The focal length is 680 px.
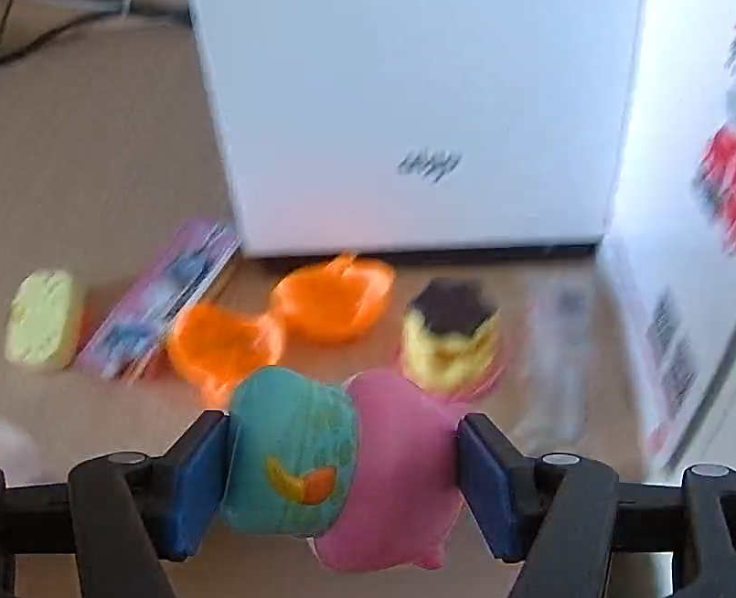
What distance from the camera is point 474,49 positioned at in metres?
0.321

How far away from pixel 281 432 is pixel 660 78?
10.54 inches

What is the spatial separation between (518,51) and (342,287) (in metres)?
0.156

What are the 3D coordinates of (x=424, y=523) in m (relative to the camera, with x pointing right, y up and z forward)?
(0.011, -0.044, 0.129)

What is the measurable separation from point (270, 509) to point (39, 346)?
31.2cm

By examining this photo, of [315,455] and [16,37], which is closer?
[315,455]

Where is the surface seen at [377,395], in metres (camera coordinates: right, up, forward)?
(0.002, -0.019, 0.131)

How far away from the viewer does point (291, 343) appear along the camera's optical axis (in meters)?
0.371

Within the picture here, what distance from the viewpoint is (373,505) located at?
0.126m

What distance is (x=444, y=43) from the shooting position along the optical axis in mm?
319

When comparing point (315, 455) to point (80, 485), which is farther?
point (315, 455)

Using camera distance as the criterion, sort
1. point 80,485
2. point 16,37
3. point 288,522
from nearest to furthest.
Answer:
point 80,485
point 288,522
point 16,37

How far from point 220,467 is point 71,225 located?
16.60 inches

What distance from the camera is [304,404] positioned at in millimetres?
126

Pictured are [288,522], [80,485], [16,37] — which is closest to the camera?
[80,485]

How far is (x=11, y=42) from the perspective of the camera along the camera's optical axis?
0.722 m

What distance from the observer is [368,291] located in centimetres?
36.7

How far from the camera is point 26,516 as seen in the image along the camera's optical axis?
3.22 inches

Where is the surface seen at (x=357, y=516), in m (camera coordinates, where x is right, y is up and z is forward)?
(-0.002, -0.042, 0.126)

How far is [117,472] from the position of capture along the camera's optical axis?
9.3cm

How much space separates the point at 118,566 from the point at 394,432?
0.224 ft

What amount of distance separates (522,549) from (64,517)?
66 millimetres

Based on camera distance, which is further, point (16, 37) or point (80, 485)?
point (16, 37)
